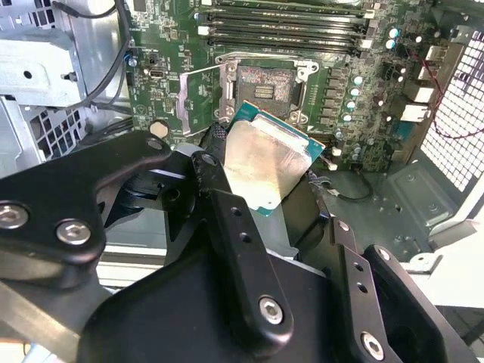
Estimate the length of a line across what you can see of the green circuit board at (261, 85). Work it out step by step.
Physical size ≈ 28.3 cm
Edge pixels: (128, 85), (404, 85)
Size in the image = 404 − 128 = 276 px
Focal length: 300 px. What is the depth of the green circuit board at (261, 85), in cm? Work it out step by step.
Distance = focal length × physical size ÷ size in the image = 300 × 28.3 ÷ 276 = 30.8 cm
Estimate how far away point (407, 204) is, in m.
0.280
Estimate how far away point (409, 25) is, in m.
0.274
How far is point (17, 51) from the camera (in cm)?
21.7
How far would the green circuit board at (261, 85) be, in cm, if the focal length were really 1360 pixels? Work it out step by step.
Distance = focal length × physical size ÷ size in the image = 1360 × 28.3 ÷ 276 = 139.4 cm
